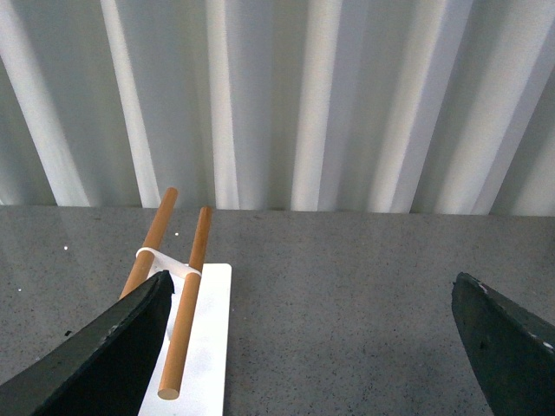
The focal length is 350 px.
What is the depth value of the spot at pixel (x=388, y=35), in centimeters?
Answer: 51.9 cm.
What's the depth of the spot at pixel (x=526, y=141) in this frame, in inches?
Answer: 24.6 in.
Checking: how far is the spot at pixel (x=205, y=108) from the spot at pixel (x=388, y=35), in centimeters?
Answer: 31.2 cm.
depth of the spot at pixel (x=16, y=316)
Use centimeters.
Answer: 42.4 cm.
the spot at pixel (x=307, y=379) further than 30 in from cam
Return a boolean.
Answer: False
